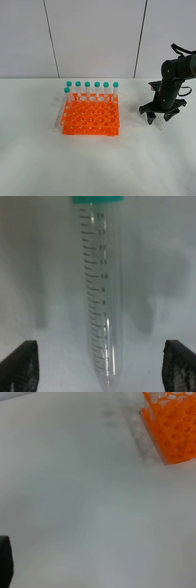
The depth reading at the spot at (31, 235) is 12.5cm.
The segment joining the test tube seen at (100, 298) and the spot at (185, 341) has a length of 5.8cm.
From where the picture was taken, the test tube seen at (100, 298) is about 13.9cm away.
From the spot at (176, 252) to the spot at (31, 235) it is 7.6cm.
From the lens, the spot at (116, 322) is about 14.4cm away.
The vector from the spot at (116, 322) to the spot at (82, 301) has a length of 2.4cm.
